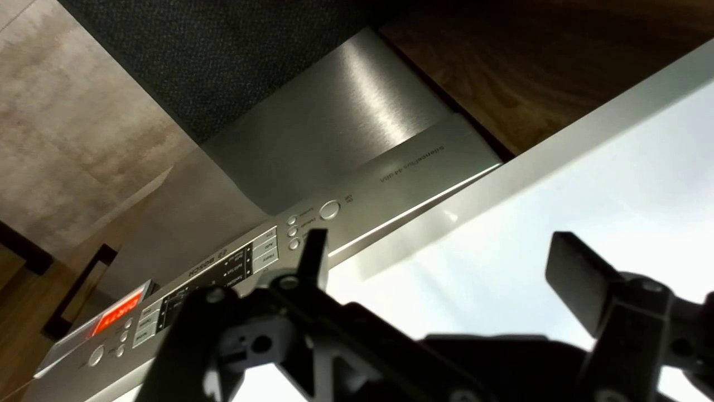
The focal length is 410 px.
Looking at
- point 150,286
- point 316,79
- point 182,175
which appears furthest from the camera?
point 182,175

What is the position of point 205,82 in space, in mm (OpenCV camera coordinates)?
(-388, -303, 1032)

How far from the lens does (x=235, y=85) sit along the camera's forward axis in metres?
1.04

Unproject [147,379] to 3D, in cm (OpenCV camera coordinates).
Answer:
(-4.2, 3.5, 8.1)

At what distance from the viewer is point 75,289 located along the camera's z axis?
2.255ft

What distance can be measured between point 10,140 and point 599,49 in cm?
130.0

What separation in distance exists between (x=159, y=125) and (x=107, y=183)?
0.24 m

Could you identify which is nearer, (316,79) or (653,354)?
(653,354)

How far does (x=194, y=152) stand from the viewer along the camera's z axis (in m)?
1.00

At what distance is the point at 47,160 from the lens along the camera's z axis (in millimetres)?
1086

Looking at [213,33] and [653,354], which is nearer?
[653,354]

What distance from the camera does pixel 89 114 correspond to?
1.04 metres

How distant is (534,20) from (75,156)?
1141 millimetres

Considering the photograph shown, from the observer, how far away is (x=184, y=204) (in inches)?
28.01

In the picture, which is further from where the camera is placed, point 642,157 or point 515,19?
point 515,19

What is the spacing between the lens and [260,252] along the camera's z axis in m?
0.39

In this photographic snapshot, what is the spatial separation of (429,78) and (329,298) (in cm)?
49.0

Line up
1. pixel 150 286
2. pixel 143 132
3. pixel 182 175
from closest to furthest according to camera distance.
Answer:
pixel 150 286
pixel 182 175
pixel 143 132

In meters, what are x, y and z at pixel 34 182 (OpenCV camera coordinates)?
(-0.879, -0.054, 1.110)

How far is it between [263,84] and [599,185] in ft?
3.05

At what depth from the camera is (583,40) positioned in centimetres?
39.4

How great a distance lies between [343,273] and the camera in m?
0.33

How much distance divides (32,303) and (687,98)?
1.18m
